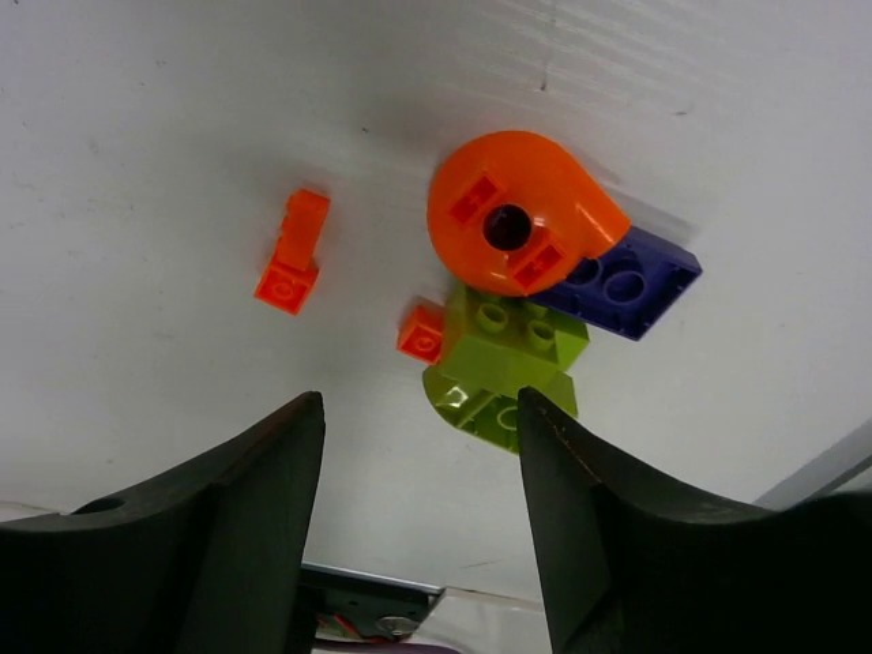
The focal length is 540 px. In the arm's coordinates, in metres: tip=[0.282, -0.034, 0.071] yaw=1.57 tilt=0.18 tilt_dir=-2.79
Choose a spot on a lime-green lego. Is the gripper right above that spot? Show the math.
Lime-green lego: at (507, 344)
Spot straight below the gripper: (431, 296)
Error right in the picture ~ 0.024 m
Error up in the picture ~ 0.006 m, ignoring height (the point only appears below the landing spot because of the viewpoint)
Picture right, in the arm's axes = (cos(yaw), sin(yaw)) = (cos(1.57), sin(1.57)) = (0.001, 1.000)
Picture up, in the arm's axes = (-sin(yaw), cos(yaw)) = (-1.000, 0.001)
Move = error right * picture right + error up * picture up = 0.024 * (0.001, 1.000) + 0.006 * (-1.000, 0.001) = (-0.006, 0.024) m
Target = tip + move = (0.282, -0.034) + (-0.006, 0.024) = (0.276, -0.010) m
Length of the move = sqrt((-0.006)**2 + 0.024**2) = 0.025 m
Lined up (within 0.02 m)? 0.025 >= 0.02, so no
